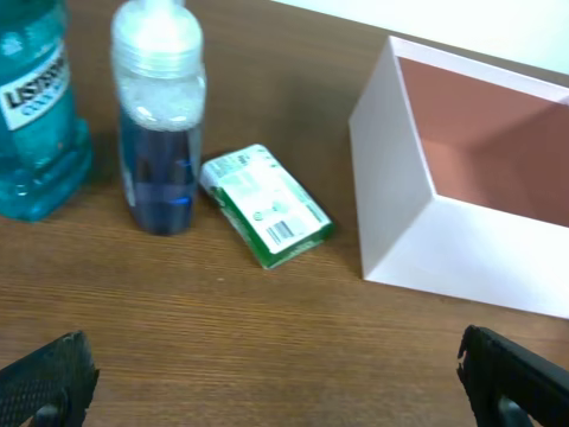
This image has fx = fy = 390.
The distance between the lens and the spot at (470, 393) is 9.2 cm.
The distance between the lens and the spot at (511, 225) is 21.4 cm.
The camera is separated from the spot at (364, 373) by 23.0 cm.
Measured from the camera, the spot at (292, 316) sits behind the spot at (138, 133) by 5.0 cm.
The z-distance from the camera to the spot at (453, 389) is 23.6 cm.
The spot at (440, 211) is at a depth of 21.1 cm.
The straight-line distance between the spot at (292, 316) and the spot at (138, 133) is 14.0 cm.
